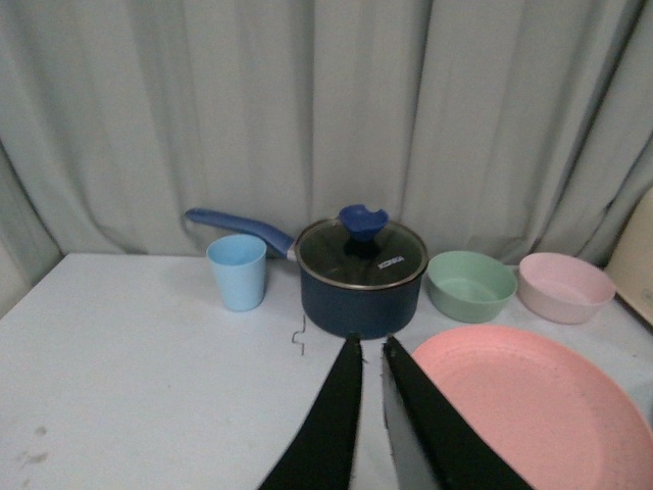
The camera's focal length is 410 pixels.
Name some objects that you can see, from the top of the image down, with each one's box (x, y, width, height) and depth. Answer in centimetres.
- dark blue saucepan: [186, 205, 243, 134]; 47.0 cm
- light blue cup: [206, 235, 60, 76]; 55.6 cm
- green bowl: [426, 251, 91, 72]; 59.9 cm
- pink bowl: [517, 253, 98, 71]; 59.8 cm
- pink plate: [413, 325, 240, 165]; 41.4 cm

